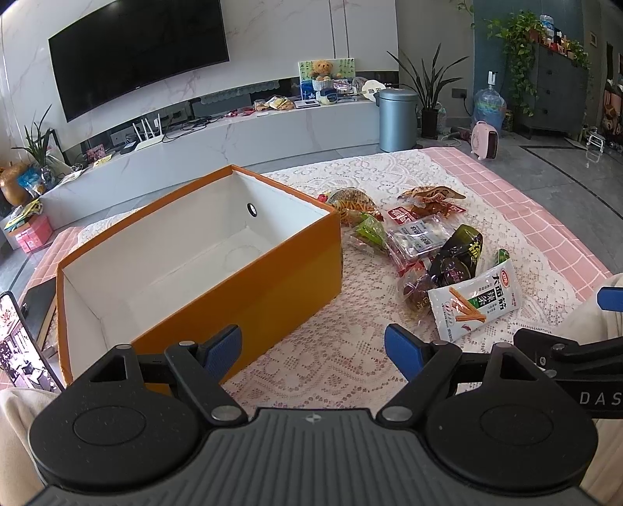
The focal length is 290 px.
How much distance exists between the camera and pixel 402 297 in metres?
0.329

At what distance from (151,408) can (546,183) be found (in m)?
2.088

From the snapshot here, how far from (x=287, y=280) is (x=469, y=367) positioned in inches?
7.94

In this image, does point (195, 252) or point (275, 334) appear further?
point (195, 252)

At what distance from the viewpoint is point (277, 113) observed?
159.2 centimetres

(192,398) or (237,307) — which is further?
(237,307)

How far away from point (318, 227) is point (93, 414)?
24.1cm

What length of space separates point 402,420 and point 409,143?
6.214 feet

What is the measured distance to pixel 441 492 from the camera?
1.43 inches

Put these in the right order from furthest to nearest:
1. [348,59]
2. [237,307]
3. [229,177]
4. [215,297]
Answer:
[348,59] > [229,177] > [237,307] > [215,297]

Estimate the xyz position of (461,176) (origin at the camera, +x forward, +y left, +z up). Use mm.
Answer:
(569, -335, 188)

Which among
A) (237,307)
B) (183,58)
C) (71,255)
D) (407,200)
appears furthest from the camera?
(183,58)

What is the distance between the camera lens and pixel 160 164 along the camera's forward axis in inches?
62.17

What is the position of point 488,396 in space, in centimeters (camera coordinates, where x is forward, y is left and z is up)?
(6.0, -4.6, -3.5)

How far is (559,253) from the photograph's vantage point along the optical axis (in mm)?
359

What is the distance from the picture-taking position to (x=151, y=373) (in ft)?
0.279

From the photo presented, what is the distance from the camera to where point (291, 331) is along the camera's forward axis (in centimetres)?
31.7

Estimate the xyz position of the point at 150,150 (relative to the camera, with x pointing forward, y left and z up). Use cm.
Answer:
(150.4, 99.4, 68.3)

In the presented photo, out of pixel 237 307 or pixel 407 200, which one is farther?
pixel 407 200

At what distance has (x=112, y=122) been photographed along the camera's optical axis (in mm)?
1500

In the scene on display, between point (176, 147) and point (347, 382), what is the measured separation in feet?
5.733

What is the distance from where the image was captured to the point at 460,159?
64.8cm

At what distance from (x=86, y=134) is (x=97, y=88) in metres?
0.385
